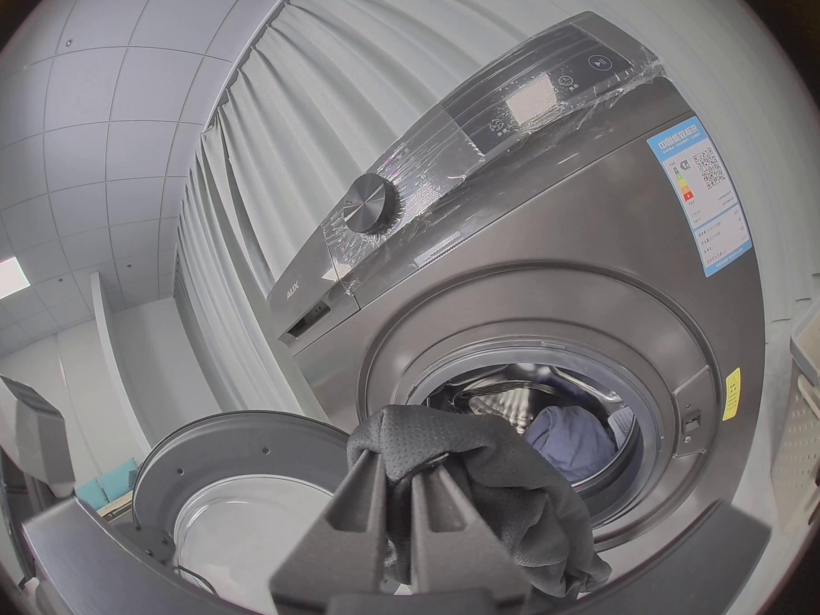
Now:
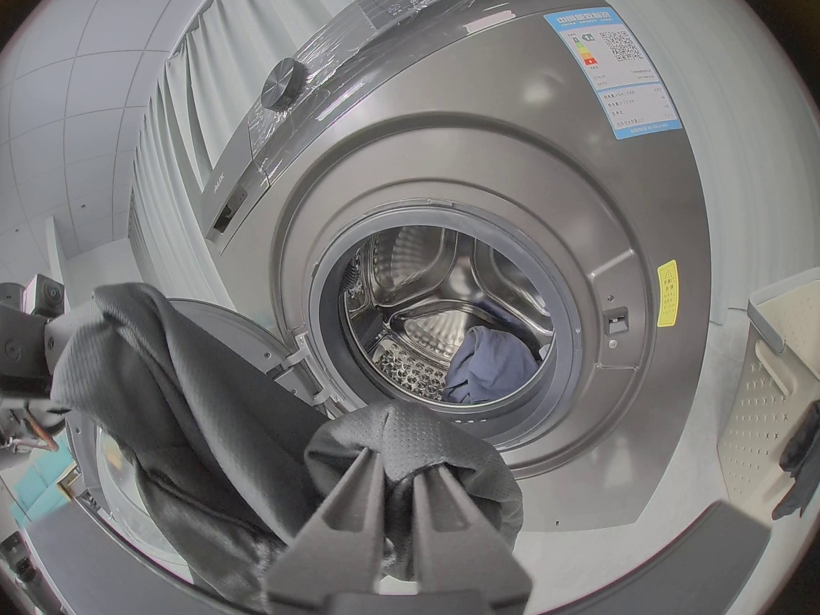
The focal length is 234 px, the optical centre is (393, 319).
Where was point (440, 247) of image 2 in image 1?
hidden
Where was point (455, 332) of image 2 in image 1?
[523, 408]
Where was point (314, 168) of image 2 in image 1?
[411, 300]
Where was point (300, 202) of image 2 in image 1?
[393, 327]
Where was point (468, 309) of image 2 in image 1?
[535, 386]
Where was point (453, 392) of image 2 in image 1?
hidden
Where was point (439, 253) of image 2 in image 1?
hidden
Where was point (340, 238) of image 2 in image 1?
[441, 367]
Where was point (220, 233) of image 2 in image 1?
[295, 338]
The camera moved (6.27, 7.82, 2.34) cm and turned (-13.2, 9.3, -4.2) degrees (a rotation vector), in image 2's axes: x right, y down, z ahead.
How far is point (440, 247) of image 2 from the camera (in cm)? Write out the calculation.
Same point in image 1: hidden, so can't triangulate
Depth by eye ≈ 47.0 cm
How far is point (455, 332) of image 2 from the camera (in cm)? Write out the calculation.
Same point in image 1: (523, 408)
Lens distortion: too large to triangulate
Depth by eye ≈ 55.9 cm
